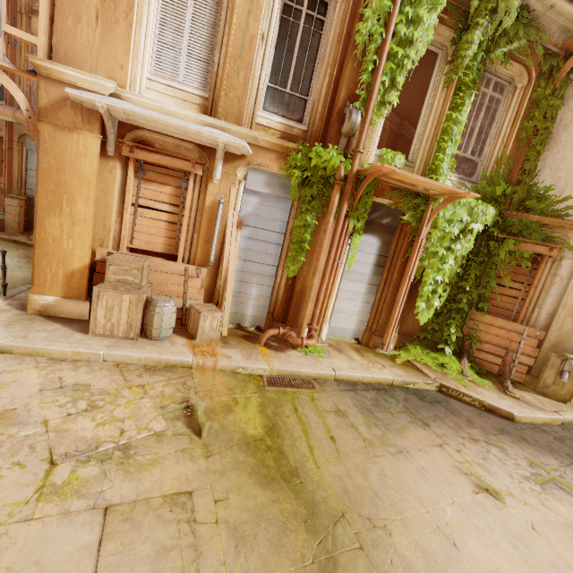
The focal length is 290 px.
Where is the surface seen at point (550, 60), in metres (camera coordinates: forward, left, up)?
(7.20, -6.62, 5.68)

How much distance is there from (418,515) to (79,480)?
3.86 m

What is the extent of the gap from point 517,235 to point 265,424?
323 inches

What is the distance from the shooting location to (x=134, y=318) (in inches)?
218

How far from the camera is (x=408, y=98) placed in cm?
1085

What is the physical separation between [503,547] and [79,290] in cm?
782

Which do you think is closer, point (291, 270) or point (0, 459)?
point (0, 459)

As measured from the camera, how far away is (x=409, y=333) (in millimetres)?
8891

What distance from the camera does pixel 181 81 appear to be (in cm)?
588

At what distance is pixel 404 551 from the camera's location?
3.01m

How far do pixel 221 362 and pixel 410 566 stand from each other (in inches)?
153

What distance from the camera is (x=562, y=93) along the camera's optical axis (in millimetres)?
7262

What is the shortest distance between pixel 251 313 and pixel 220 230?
2.26 m

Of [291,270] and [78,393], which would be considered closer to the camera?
[78,393]

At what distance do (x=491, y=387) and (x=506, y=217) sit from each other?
15.1 ft

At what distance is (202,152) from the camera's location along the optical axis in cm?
611

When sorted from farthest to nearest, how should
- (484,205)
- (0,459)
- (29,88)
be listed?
(29,88) > (484,205) > (0,459)

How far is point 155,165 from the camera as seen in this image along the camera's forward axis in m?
6.19

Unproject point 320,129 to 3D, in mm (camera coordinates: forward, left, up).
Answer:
(6473, -759, 3550)

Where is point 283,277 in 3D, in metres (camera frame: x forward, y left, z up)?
(7.23, 0.08, 0.24)

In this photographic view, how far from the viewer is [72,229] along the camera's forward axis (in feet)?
18.3

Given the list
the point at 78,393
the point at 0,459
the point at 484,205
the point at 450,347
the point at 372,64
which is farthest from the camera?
the point at 450,347

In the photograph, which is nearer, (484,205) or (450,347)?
(484,205)
